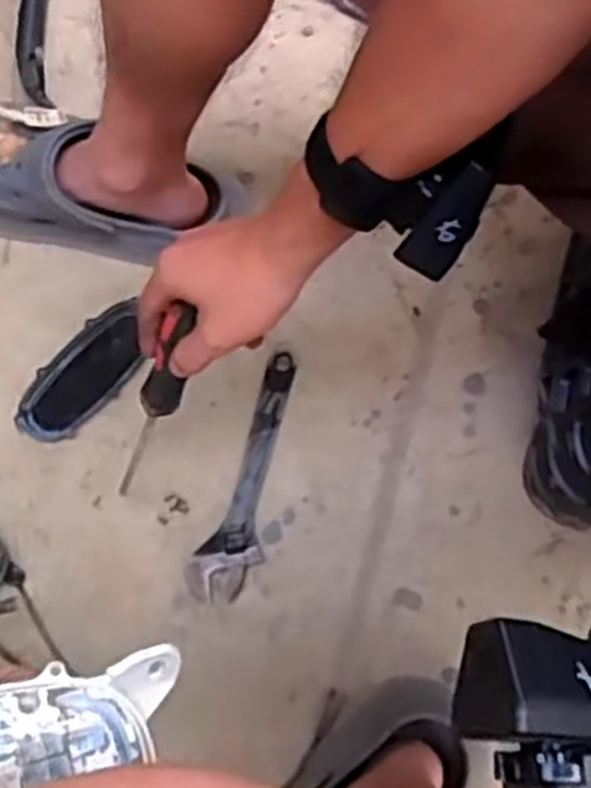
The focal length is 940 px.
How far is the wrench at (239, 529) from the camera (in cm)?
72.5
